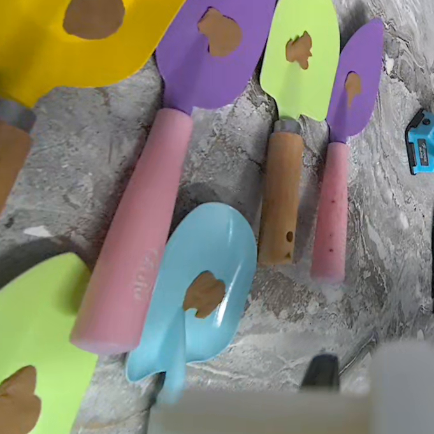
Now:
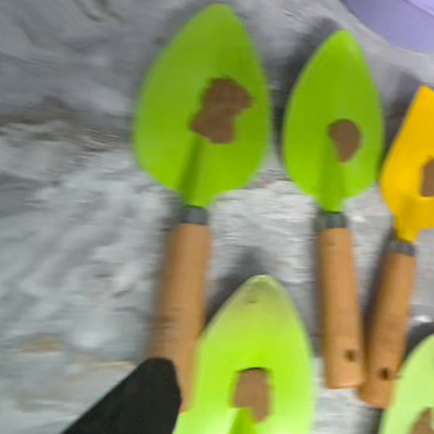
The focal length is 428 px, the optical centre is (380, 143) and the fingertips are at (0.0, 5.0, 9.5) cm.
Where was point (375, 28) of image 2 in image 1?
out of view
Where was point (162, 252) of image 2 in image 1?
out of view
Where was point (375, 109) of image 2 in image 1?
out of view
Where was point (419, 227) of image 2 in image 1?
[51, 82]
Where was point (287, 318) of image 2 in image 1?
out of view
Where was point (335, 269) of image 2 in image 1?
out of view
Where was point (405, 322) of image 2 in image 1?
out of view
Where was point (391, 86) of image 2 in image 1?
out of view
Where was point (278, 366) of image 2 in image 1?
out of view
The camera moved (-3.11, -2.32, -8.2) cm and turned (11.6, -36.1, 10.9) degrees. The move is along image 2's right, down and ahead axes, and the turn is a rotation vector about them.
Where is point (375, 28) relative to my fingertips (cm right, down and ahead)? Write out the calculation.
Same point in image 1: out of view, so can't triangulate
Depth ~ 30.1 cm
Right of the camera ~ -0.4 cm
Down from the camera ~ -7.6 cm
From the fingertips = (right, down, depth) - fingertips = (-0.4, -7.6, 30.1) - (0.0, 5.0, 9.5) = (-0.4, -12.6, 20.6) cm
Between the fingers? no
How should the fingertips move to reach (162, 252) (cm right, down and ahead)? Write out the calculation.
Same point in image 1: out of view, so can't triangulate
Depth ~ 23.0 cm
Right of the camera ~ -11.7 cm
Down from the camera ~ 5.5 cm
From the fingertips = (right, down, depth) - fingertips = (-11.7, 5.5, 23.0) - (0.0, 5.0, 9.5) = (-11.7, 0.5, 13.5) cm
Between the fingers? no
